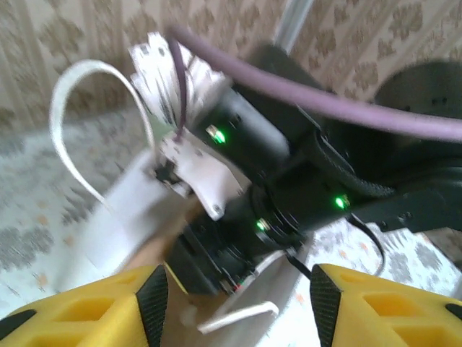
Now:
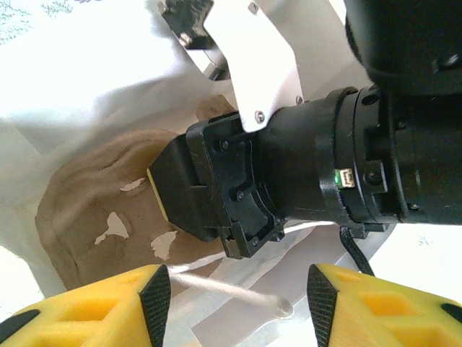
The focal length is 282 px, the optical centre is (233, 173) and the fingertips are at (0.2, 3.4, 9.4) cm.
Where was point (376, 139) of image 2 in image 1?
[267, 201]
